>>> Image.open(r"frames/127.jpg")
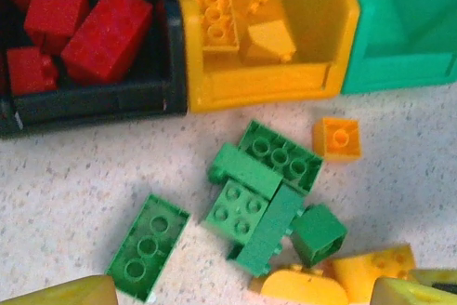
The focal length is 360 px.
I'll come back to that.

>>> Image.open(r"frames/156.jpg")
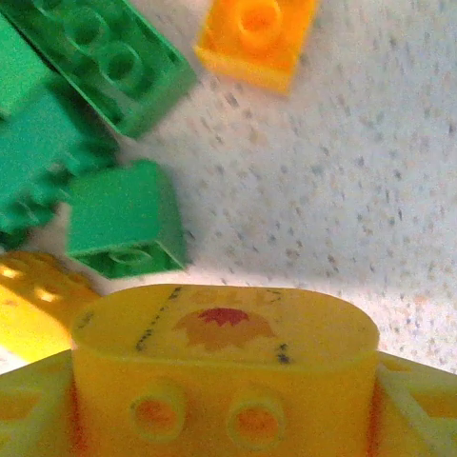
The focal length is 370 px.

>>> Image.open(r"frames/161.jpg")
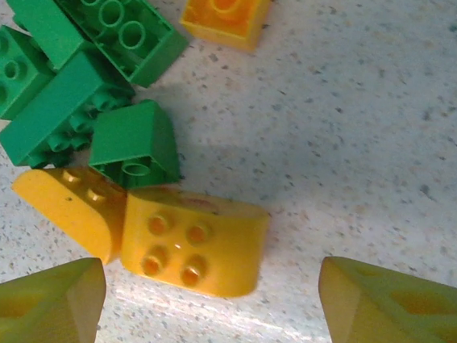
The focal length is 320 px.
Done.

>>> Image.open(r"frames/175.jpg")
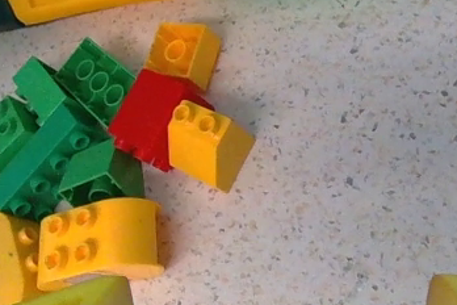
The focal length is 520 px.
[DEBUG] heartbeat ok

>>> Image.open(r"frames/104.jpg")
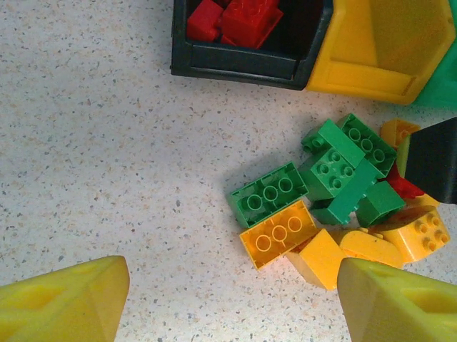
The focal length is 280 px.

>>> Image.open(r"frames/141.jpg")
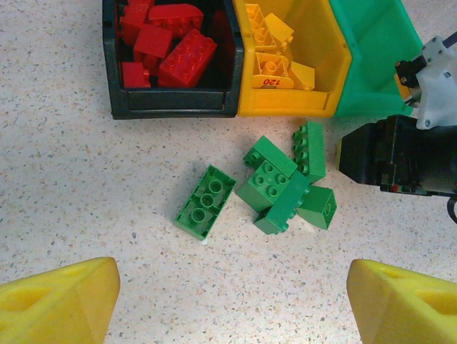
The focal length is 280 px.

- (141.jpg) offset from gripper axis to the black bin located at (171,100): 5.8 cm to the left and 1.3 cm up
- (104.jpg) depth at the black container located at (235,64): 23.0 cm
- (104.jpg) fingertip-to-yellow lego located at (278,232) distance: 14.4 cm
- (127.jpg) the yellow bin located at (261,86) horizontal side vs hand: right
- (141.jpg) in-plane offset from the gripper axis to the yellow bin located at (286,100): 5.6 cm to the right and 0.5 cm up
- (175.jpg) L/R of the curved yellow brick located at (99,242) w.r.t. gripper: left
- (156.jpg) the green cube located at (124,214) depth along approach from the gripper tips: 3.9 cm
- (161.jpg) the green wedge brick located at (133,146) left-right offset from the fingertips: 3.4 cm to the left
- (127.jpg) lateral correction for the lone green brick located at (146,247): 6.3 cm to the left
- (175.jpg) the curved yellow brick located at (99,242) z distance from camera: 22.9 cm
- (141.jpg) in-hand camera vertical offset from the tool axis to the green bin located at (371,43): 5.7 cm up
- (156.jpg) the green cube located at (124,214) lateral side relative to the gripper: left
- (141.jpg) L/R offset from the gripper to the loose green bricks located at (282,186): 4.7 cm to the right
